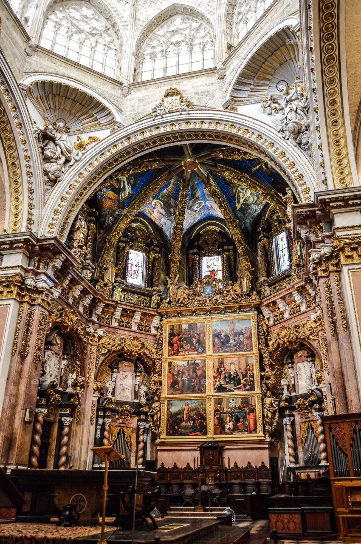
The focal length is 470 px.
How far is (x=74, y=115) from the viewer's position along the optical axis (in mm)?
19047

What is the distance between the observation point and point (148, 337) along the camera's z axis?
2203 centimetres

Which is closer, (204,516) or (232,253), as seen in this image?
(204,516)

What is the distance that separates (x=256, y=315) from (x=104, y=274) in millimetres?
7219

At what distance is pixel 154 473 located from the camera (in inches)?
354

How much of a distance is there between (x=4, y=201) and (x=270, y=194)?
10.7 m

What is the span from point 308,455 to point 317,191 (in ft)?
33.3

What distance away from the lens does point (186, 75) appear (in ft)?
64.3

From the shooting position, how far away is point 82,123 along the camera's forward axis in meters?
19.2

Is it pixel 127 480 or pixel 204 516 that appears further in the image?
pixel 204 516

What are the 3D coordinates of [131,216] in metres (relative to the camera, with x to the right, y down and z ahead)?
(-2.34, -2.64, 21.98)

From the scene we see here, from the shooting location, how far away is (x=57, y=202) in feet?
57.6

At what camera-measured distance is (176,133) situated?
61.2 ft

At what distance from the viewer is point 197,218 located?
81.5 ft

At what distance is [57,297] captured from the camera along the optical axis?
688 inches

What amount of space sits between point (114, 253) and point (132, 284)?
1734 mm

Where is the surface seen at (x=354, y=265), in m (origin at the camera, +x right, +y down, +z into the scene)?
(4.78, -0.17, 12.77)

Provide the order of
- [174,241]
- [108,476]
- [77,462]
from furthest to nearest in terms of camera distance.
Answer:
[174,241], [77,462], [108,476]

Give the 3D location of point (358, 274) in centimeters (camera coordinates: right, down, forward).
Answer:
(482, 6, 1264)

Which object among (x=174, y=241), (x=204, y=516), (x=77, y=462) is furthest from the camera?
(x=174, y=241)

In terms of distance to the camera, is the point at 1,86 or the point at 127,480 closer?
the point at 127,480

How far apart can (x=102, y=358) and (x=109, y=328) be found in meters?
1.42

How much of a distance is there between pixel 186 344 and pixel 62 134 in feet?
34.7
